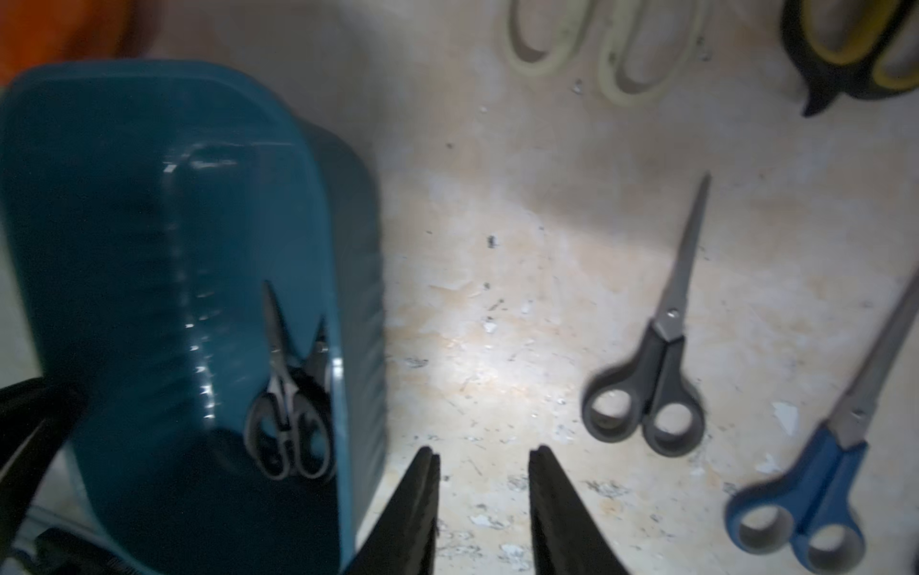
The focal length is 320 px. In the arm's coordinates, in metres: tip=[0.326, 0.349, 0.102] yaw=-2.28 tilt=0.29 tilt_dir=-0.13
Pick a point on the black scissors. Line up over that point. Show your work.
Black scissors: pixel (649, 378)
Spot straight below the gripper: (493, 341)
Offset right in the image ≈ 0.083 m
Offset up in the image ≈ -0.013 m
Image right, in the arm's axes = (cos(yaw), sin(yaw)) = (cos(-2.28), sin(-2.28)) = (-0.651, -0.759)
Image up, in the arm's axes = (-sin(yaw), cos(yaw)) = (0.759, -0.651)
Move = offset right × image right + offset up × image up = 0.083 × (-0.651, -0.759) + (-0.013) × (0.759, -0.651) = (-0.064, -0.055) m
Goal = tip + move = (0.326, 0.349) + (-0.064, -0.055) = (0.262, 0.294) m
Length of the move = √((-0.064)² + (-0.055)²) = 0.084 m
Lined up before moving (within 0.02 m)? 0.084 ≥ 0.02, so no
